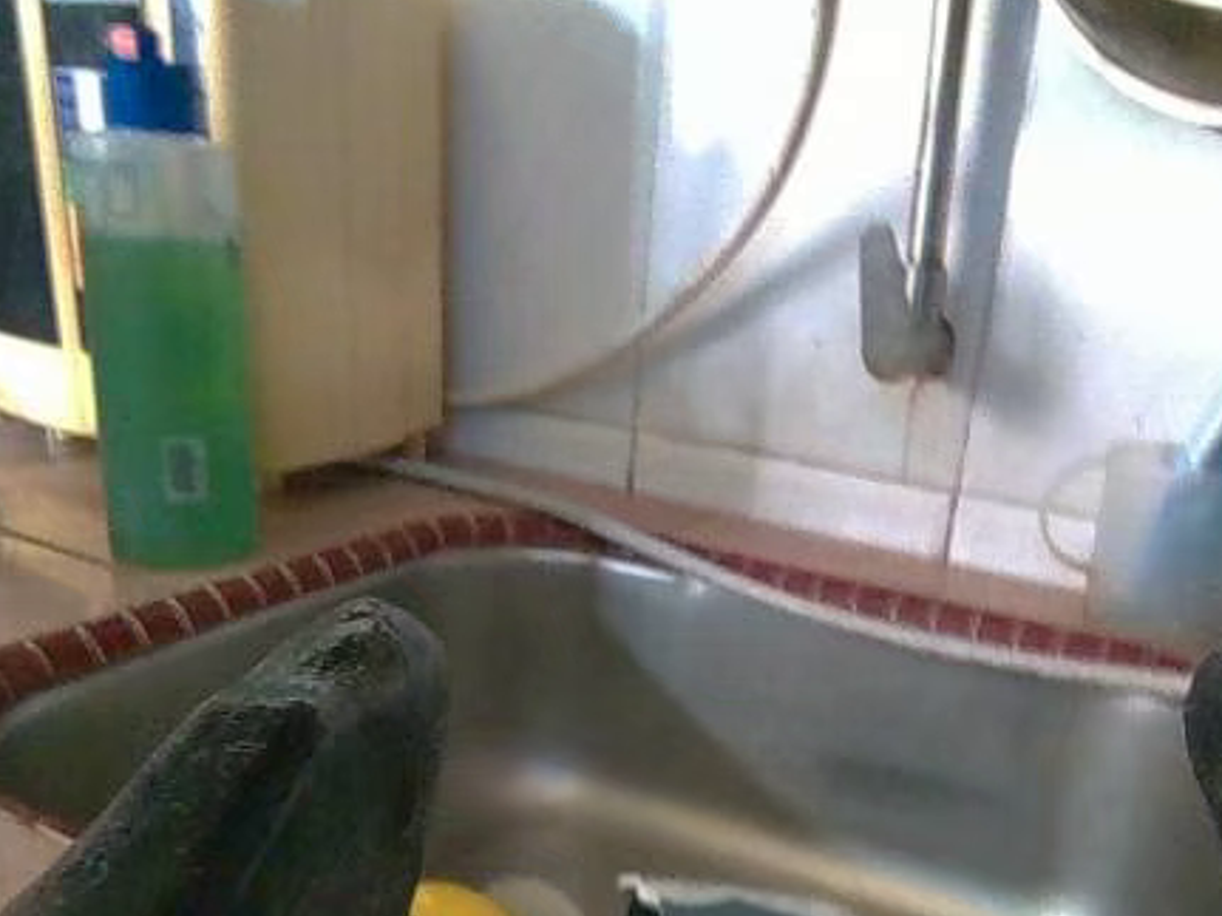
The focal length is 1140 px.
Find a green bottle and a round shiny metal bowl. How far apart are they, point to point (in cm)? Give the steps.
Green bottle: at (157, 188), depth ≈ 42.3 cm
Round shiny metal bowl: at (1220, 32), depth ≈ 42.5 cm
Difference in the image plane ≈ 40.2 cm
Depth difference = 42.5 − 42.3 = 0.2 cm
Straight-line distance = √(difference in the image plane² + depth difference²) = √(40.2² + 0.2²) = 40.2 cm
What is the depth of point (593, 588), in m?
0.568
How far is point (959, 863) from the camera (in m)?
0.522
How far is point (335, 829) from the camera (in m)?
0.074
